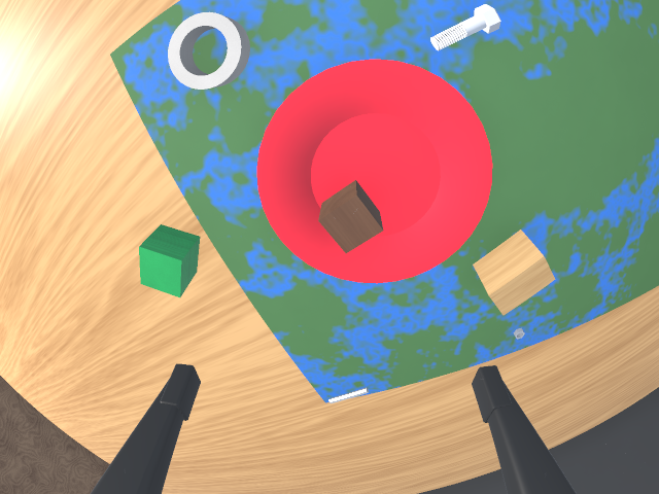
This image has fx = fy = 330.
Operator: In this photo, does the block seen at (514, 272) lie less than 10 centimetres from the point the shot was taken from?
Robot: nope
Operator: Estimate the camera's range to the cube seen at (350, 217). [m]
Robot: 0.202 metres
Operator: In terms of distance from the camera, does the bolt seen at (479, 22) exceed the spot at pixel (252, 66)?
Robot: nope
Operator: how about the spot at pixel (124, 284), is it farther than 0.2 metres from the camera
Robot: yep
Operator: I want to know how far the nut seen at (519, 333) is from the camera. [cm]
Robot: 29.0 centimetres
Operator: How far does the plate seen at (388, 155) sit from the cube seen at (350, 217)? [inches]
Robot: 2.0 inches
